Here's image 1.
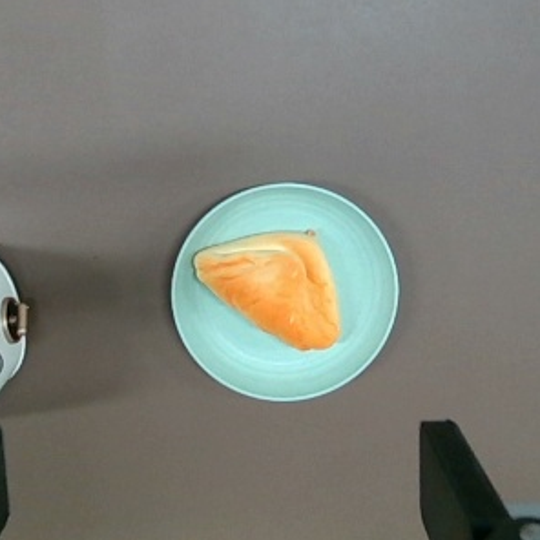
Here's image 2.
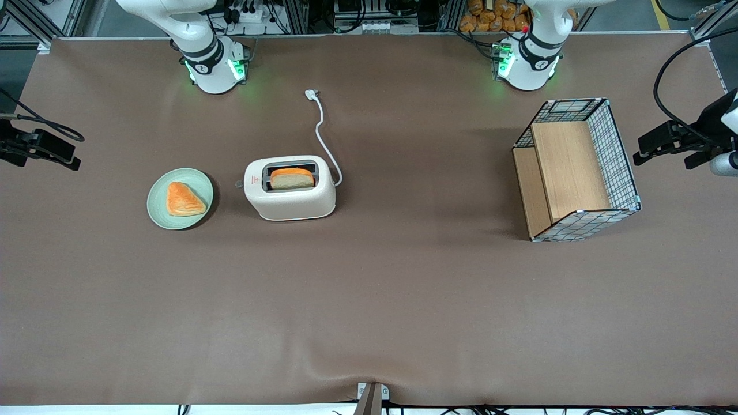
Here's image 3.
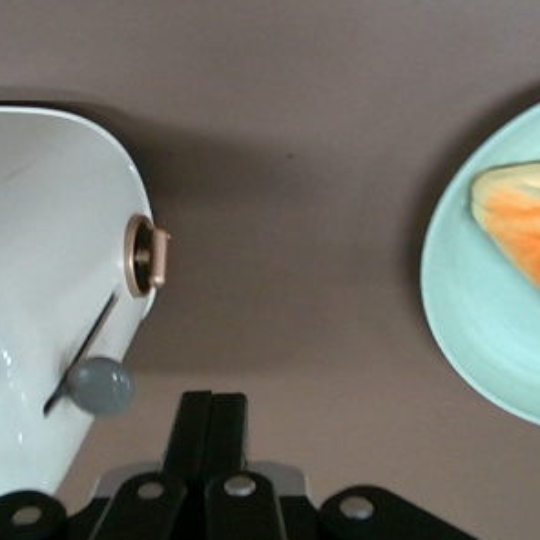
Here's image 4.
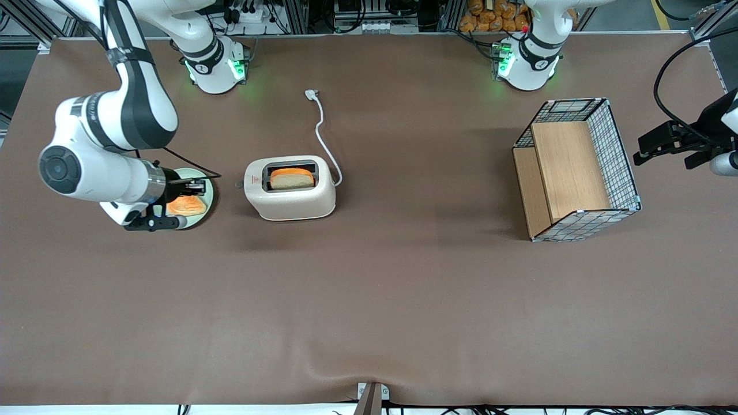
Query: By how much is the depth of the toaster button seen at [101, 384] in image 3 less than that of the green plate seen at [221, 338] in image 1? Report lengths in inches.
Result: 15.2 inches
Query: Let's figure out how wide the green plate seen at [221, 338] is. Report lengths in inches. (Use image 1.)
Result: roughly 7.9 inches
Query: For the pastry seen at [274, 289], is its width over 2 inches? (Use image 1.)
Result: yes
